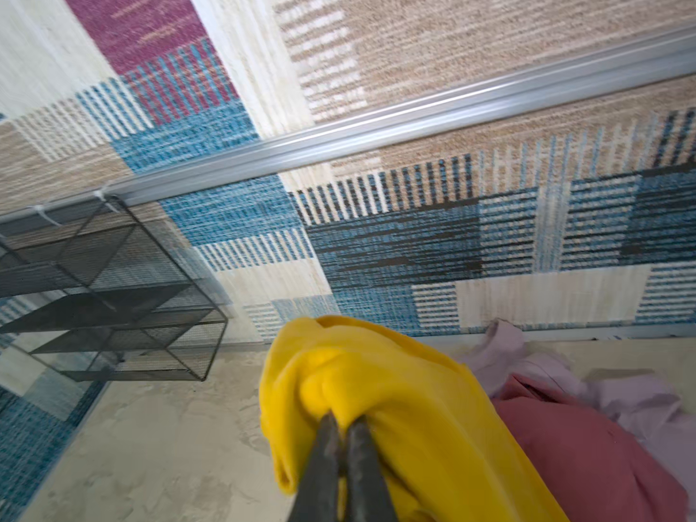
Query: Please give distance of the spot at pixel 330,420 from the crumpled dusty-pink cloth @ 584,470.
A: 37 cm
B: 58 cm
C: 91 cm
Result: A
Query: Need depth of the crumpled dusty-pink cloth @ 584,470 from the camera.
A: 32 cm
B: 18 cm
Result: A
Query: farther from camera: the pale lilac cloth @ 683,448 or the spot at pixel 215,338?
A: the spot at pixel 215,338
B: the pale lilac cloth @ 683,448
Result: A
